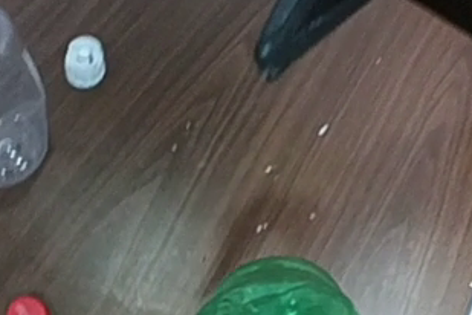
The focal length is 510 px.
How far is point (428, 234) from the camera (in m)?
0.414
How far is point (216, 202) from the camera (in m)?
0.384
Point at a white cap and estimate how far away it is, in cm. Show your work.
Position in the image: (84, 64)
Edges: (84, 35), (84, 89)
Size in pixels = 89 − 35 = 54 px
True size ≈ 4.3 cm
Depth = focal length × true size ÷ size in pixels = 510 × 4.3 ÷ 54 = 40.6 cm
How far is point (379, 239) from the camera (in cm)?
40.2
